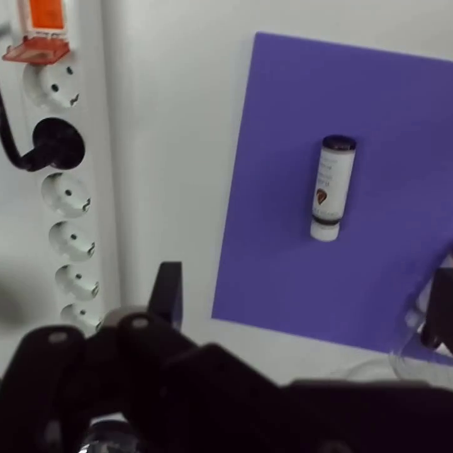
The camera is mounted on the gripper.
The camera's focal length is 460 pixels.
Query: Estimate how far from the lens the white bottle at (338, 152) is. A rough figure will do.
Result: Around 13 in
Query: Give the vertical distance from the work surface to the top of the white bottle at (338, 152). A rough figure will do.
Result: Around 1 in
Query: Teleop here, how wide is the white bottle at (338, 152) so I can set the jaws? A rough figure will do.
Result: Around 1 in
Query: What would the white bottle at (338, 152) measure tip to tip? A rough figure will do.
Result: Around 3 in
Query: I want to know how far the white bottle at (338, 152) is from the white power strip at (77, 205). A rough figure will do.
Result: Around 8 in
